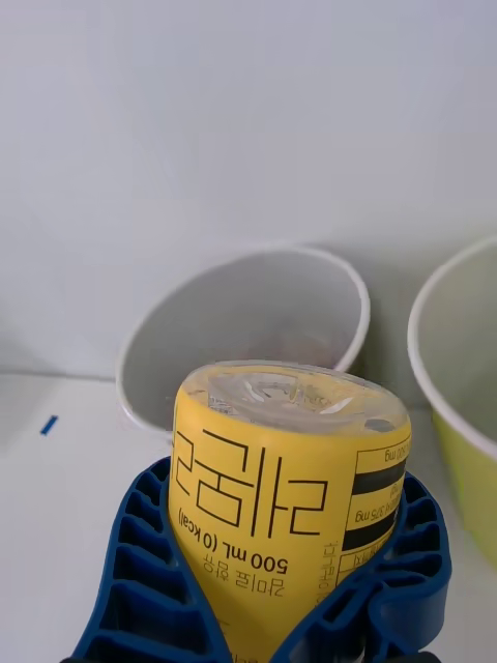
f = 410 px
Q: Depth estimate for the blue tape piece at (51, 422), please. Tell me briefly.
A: The camera is 67.1 centimeters from the blue tape piece at (51, 422).
